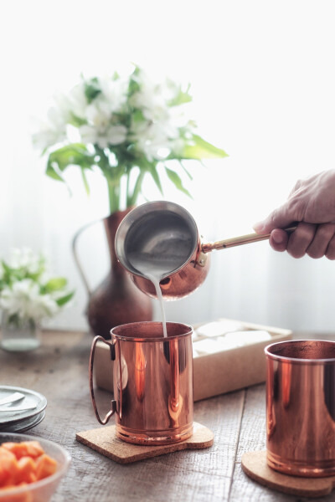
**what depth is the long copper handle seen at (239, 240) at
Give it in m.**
approx. 0.986 m

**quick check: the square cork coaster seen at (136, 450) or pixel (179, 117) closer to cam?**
the square cork coaster seen at (136, 450)

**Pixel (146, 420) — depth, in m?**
approx. 0.929 m

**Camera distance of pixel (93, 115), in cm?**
approx. 124.5 cm

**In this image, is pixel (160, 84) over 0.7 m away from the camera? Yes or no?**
yes

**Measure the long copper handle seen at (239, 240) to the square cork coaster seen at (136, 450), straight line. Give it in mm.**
approx. 246 mm

